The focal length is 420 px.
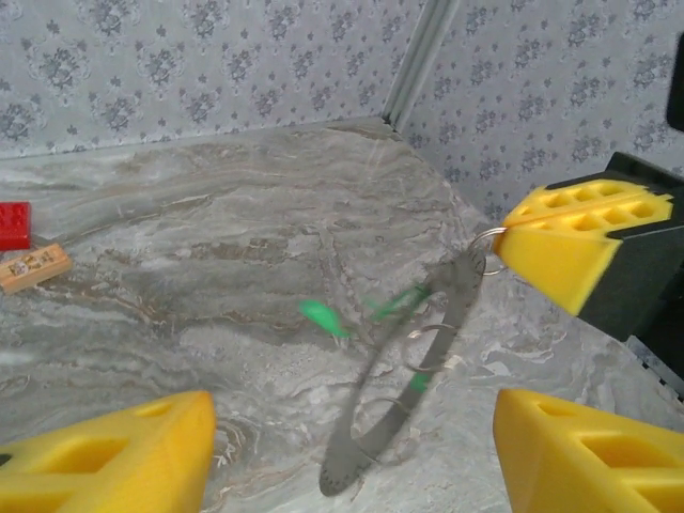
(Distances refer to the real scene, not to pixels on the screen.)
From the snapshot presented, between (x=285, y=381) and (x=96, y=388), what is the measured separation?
0.552 ft

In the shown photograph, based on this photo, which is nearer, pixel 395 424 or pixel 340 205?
pixel 395 424

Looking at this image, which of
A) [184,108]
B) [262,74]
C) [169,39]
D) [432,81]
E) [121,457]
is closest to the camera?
[121,457]

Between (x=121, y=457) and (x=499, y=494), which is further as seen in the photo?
(x=499, y=494)

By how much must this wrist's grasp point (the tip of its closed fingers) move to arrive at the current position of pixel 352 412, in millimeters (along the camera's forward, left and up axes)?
(328, -4, -120)

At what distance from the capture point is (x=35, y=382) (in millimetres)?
351

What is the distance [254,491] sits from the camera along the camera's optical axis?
348mm

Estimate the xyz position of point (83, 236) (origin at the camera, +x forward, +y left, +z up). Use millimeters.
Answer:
(460, 291, 23)

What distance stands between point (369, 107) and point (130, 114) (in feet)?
1.541

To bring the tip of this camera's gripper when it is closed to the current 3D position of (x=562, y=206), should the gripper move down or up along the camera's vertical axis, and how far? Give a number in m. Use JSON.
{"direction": "up", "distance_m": 0.056}

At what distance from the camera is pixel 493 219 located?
81.5cm

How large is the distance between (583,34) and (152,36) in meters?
0.606

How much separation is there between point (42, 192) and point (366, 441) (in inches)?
17.96

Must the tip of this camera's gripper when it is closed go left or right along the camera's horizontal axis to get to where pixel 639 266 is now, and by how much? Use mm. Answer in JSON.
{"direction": "right", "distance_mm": 108}

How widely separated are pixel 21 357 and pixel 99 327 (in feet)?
0.206

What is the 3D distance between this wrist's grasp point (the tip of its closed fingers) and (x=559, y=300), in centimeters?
11.0

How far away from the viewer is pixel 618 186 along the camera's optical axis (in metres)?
0.177

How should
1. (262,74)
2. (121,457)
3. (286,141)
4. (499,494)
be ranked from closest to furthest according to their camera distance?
(121,457) → (499,494) → (262,74) → (286,141)

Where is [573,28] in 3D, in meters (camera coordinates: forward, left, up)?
(0.624, -0.341, 0.345)

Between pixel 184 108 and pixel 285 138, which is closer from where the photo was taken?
pixel 184 108

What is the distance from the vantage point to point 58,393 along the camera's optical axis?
0.350 m

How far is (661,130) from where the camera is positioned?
57.8 cm

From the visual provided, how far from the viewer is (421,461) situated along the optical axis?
408 millimetres

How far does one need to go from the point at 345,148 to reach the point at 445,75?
0.257 meters

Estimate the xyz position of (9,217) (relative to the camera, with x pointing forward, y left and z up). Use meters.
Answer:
(0.427, 0.348, 0.041)

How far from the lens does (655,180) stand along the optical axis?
7.31 inches

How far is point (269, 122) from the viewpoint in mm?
737
